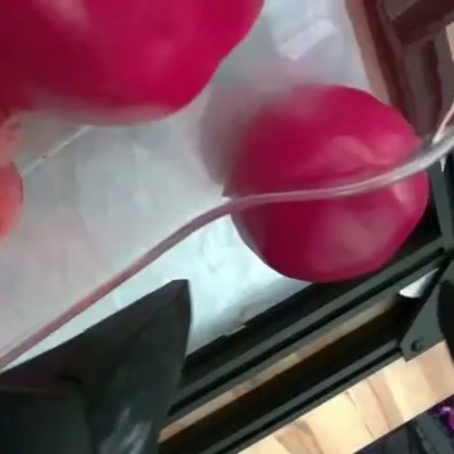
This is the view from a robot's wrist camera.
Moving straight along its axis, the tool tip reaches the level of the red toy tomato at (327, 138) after 26 millimetres.
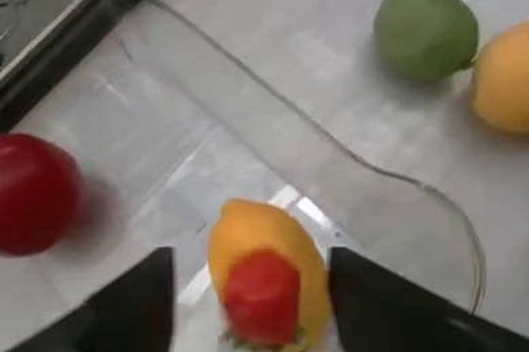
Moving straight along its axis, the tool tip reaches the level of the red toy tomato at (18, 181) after 117 millimetres.
